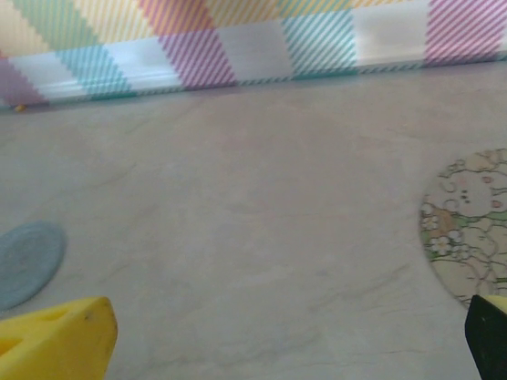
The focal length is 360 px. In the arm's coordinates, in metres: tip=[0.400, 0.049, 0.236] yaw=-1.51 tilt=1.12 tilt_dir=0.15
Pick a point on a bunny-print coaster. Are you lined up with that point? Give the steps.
Bunny-print coaster: pixel (504, 224)
Going straight down, the gripper lands: below the picture
Offset right in the picture ≈ 0.153 m
Offset up in the picture ≈ 0.131 m
Picture right, in the arm's axes = (cos(yaw), sin(yaw)) = (cos(-1.51), sin(-1.51)) = (0.061, -0.998)
Picture up, in the arm's axes = (-sin(yaw), cos(yaw)) = (0.998, 0.061)
Move = offset right · picture right + offset up · picture up = 0.153 · (0.061, -0.998) + 0.131 · (0.998, 0.061) = (0.140, -0.145) m
Goal = tip + move = (0.400, 0.049) + (0.140, -0.145) = (0.540, -0.096) m
Length of the move = √(0.140² + (-0.145)²) = 0.202 m
Lined up (within 0.02 m)? 0.202 ≥ 0.02, so no
